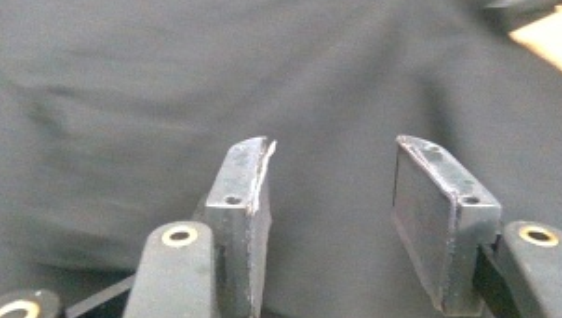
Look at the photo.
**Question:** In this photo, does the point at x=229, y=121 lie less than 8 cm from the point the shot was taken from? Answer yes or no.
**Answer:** No.

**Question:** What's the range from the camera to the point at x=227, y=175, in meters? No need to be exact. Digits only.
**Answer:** 0.09

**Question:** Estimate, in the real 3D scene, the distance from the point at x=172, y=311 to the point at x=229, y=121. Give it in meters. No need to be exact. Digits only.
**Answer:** 0.15

